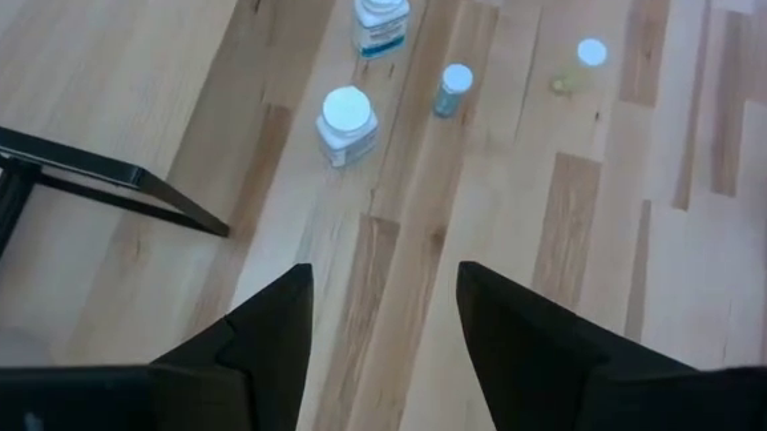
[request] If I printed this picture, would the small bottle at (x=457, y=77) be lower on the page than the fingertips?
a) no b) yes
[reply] a
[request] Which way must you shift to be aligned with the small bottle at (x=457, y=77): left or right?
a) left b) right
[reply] b
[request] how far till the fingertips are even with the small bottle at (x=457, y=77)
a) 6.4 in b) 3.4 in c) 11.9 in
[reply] c
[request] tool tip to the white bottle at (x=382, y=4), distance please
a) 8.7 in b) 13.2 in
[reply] b
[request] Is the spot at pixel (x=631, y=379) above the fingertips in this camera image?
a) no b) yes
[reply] a
